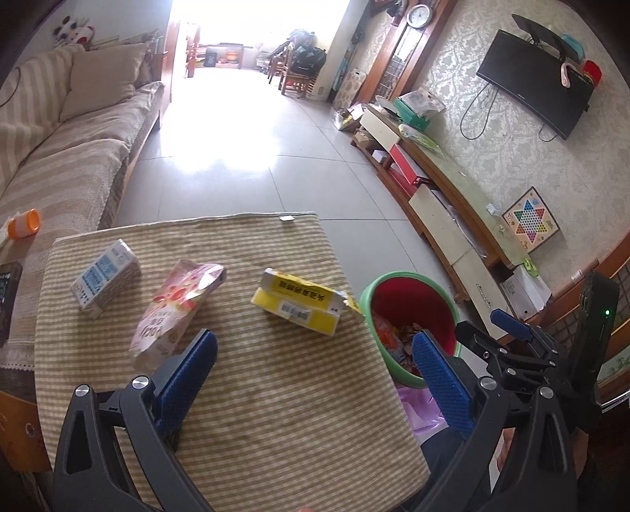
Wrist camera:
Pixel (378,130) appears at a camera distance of 1.54 metres.
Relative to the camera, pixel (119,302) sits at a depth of 0.26 metres.
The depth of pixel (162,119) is 1.32 metres.
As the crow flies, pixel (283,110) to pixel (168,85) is 1.15 metres.
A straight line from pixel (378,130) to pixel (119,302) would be 1.81 metres long.
